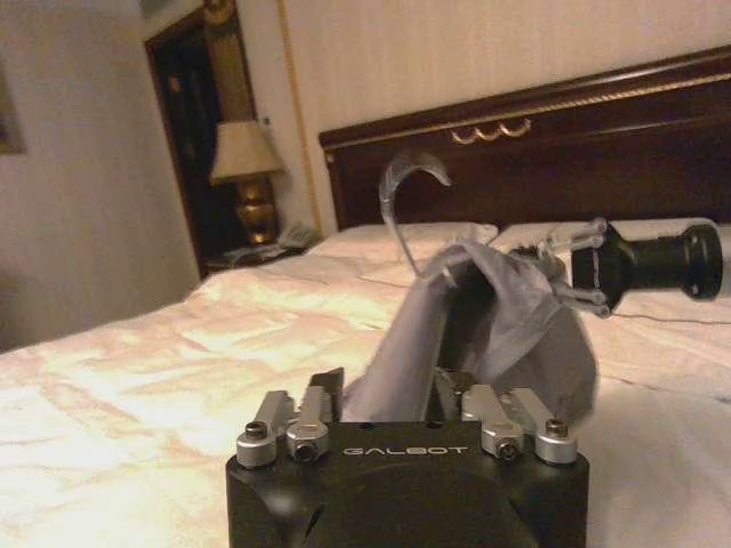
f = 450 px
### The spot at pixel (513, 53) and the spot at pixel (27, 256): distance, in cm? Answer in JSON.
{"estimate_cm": 318.9}

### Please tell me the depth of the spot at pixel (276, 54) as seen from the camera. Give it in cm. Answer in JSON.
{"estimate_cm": 260.2}

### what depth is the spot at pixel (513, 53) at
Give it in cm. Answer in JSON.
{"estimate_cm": 180.7}

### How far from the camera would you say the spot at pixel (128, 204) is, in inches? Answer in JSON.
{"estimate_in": 136.3}

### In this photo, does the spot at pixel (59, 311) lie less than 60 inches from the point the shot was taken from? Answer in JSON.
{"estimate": false}

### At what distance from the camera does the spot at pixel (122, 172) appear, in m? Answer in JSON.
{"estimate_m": 3.420}

